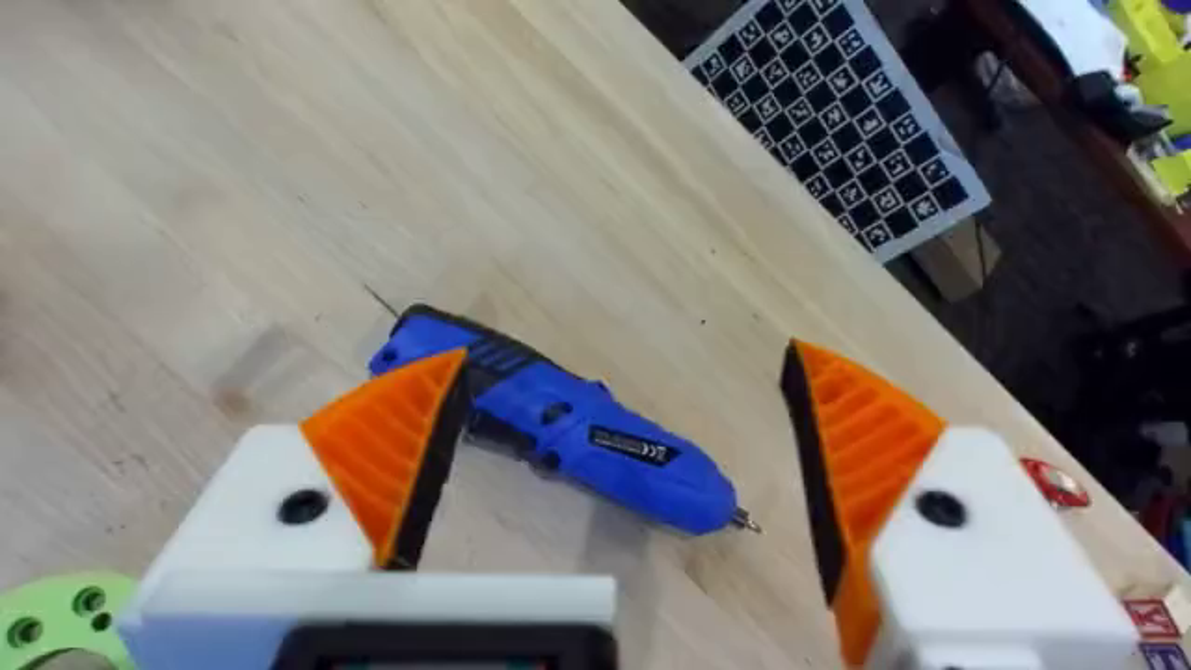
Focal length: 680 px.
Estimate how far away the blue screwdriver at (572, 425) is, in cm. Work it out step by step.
Actual size: about 5.4 cm
Endpoints: (549, 473), (596, 380)
Size in pixels = sqrt((596 - 549)^2 + (473 - 380)^2) = 104 px
Depth = focal length * actual size / size in pixels = 680 * 5.4 / 104 = 35.3 cm
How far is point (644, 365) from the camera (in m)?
0.422
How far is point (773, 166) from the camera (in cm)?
54.4
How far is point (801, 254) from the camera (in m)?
0.522
